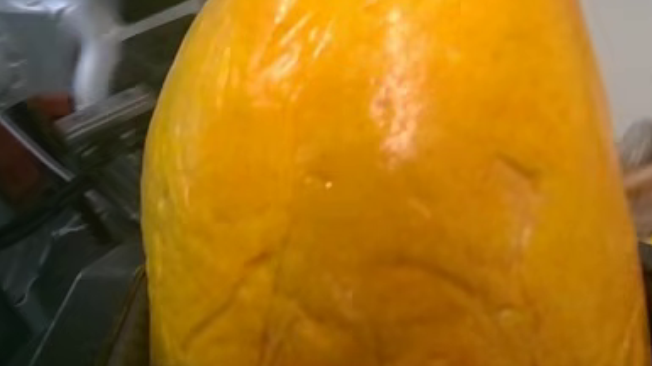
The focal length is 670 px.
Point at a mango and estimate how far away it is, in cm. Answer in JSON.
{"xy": [403, 231], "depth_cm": 5.7}
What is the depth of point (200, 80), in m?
0.065
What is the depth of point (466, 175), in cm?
5.7
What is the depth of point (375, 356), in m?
0.058
